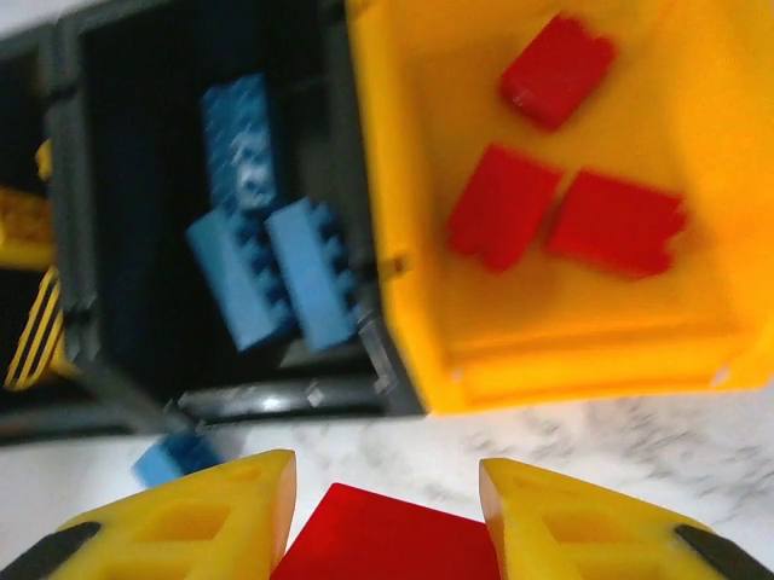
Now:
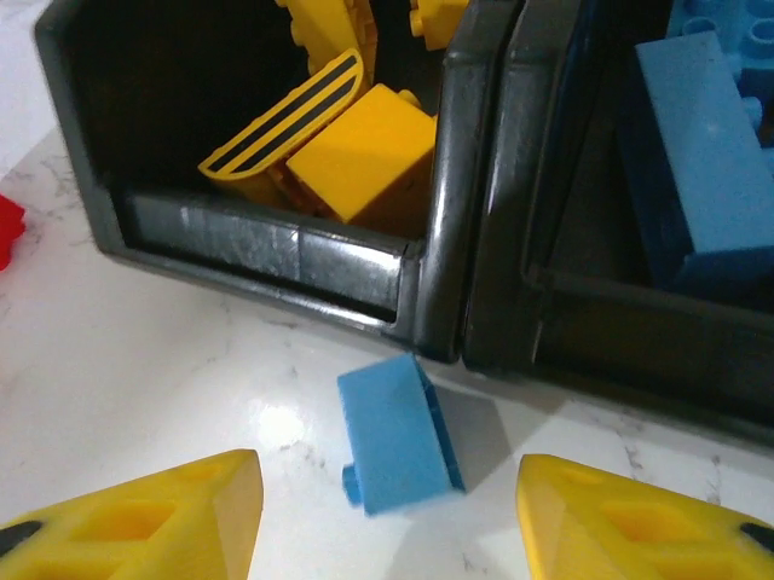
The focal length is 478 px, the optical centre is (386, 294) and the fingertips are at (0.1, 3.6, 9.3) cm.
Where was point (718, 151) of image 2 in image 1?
[233, 293]
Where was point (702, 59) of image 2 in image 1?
[216, 232]
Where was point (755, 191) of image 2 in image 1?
[253, 309]
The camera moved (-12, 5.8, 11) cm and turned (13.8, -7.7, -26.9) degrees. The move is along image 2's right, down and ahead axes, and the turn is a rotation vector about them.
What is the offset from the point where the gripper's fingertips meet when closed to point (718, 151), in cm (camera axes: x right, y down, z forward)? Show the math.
Same point in image 1: (233, 293)
Lens distortion: small
Corrected for the turn = (233, 293) rotated by (-13.8, 7.7, 26.9) degrees = (288, 350)
Disparity in x = 288 - 718 = -430 px
Pixels from centre = 288 - 386 = -98 px
Depth = (focal length · move right - pixels from centre · move ahead) / disparity = (478 · (-12) - (-98) · 11) / (-430) = (-5736 - (-1078)) / (-430) = -4658 / (-430) = 10.8 cm
Right of the camera = (x - centre x) · depth / focal length = (718 - 386) · 10.8 / 478 = 7.5 cm
Down from the camera = (y - centre y) · depth / focal length = (151 - 294) · 10.8 / 478 = -3.2 cm
Offset = (right, down, depth) - fingertips = (7.5, -3.2, 10.8) - (0.1, 3.6, 9.3) = (7.4, -6.8, 1.5) cm
Between the fingers? no
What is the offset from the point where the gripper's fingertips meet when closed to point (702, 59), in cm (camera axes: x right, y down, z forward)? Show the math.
Same point in image 1: (216, 232)
Lens distortion: small
Corrected for the turn = (216, 232) rotated by (-13.8, 7.7, 26.9) degrees = (304, 292)
Disparity in x = 304 - 702 = -398 px
Pixels from centre = 304 - 386 = -82 px
Depth = (focal length · move right - pixels from centre · move ahead) / disparity = (478 · (-12) - (-82) · 11) / (-398) = (-5736 - (-902)) / (-398) = -4834 / (-398) = 12.1 cm
Right of the camera ≈ 8.1 cm
Down from the camera ≈ -6.0 cm
Offset = (right, down, depth) - fingertips = (8.1, -6.0, 12.1) - (0.1, 3.6, 9.3) = (8.0, -9.6, 2.8) cm
Between the fingers? no
